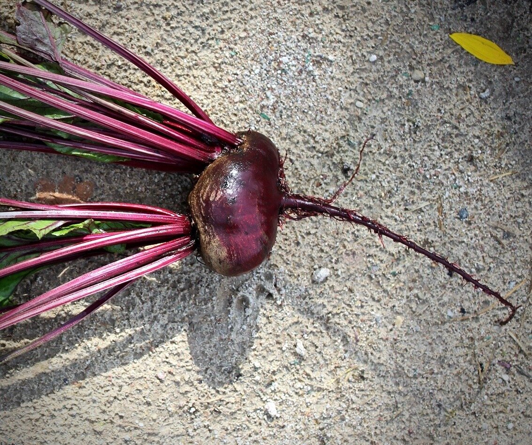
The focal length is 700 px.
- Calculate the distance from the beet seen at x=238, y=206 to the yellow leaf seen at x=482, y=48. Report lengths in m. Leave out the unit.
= 0.170
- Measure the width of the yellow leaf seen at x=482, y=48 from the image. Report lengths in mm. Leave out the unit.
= 12
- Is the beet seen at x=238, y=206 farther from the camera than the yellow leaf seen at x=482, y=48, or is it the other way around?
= yellow leaf
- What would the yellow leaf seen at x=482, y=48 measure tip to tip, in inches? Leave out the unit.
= 1.6
